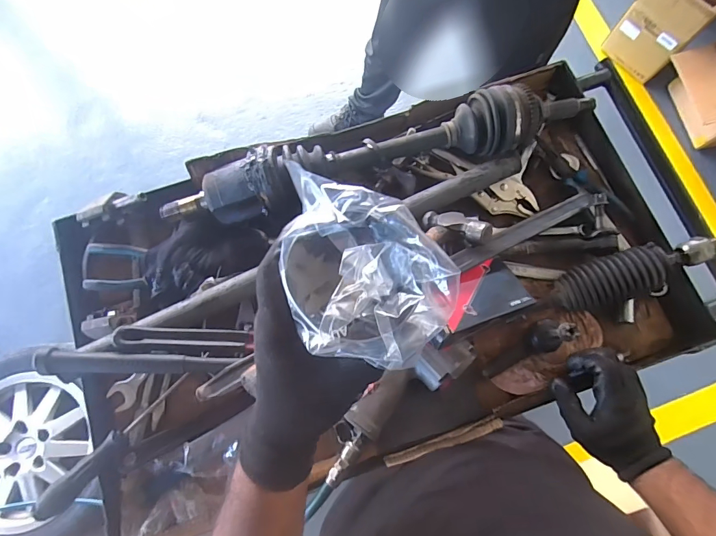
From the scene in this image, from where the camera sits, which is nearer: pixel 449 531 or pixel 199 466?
pixel 449 531

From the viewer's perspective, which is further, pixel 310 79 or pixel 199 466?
pixel 310 79

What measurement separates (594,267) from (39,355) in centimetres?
67.8

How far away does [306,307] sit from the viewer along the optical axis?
0.235 metres

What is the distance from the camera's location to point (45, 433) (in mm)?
1132

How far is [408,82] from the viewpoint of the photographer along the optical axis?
1.076 metres

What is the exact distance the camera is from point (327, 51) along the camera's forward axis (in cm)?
189.9

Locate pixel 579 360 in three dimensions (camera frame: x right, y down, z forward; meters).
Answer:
(0.264, 0.110, 0.470)

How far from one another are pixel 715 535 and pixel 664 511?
0.045 metres

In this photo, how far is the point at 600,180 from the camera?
0.607 m

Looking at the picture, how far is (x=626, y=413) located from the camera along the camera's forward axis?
0.438 meters

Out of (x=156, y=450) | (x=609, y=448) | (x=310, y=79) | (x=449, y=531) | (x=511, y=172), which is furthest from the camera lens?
(x=310, y=79)

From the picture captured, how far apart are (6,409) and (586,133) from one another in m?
1.620

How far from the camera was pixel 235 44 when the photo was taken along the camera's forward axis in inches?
79.16

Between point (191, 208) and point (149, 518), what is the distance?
397 millimetres

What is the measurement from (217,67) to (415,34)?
1.272m

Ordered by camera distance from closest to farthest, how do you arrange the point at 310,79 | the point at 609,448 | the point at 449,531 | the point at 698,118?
the point at 449,531
the point at 609,448
the point at 698,118
the point at 310,79

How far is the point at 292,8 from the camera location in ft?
6.961

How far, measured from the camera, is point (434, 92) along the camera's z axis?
1.074 meters

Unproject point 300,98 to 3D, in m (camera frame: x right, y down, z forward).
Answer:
(-0.239, -0.705, 1.637)

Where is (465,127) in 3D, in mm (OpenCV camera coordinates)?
(149, -195, 547)

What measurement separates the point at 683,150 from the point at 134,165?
219.4cm

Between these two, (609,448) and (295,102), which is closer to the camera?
(609,448)
